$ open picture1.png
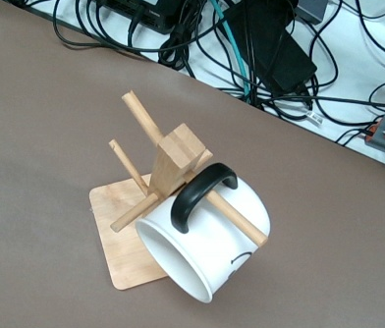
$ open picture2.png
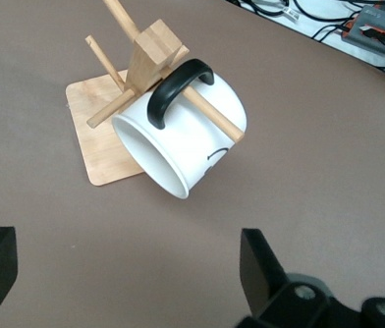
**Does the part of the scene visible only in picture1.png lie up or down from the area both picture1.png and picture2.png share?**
up

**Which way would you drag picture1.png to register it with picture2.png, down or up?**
up

